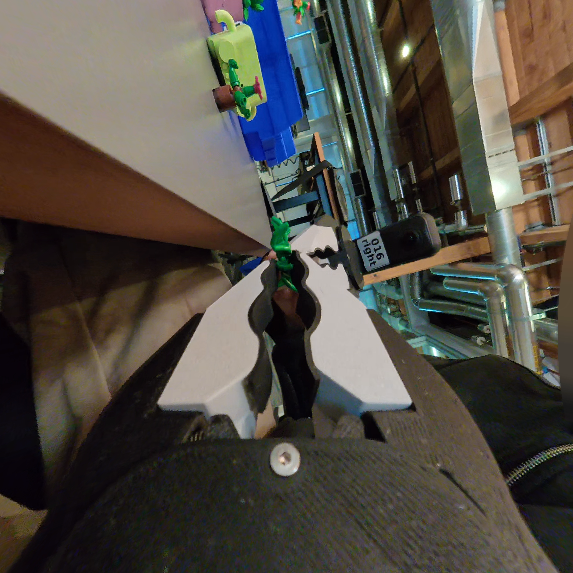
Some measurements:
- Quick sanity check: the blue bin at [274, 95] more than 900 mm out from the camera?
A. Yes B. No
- B
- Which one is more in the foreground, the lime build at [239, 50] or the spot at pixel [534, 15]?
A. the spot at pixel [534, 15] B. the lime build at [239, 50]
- B
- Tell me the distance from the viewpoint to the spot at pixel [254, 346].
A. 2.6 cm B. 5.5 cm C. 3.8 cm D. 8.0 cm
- D
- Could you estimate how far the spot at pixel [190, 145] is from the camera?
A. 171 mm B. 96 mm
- B
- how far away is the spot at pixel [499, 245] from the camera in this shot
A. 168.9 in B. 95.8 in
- B
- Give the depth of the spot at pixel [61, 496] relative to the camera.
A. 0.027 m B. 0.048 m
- B
